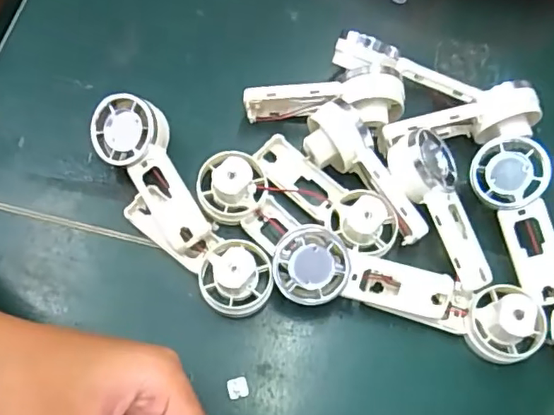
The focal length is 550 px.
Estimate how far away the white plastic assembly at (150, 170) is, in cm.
30.8
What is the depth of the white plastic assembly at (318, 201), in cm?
30.8
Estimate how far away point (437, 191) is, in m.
0.29
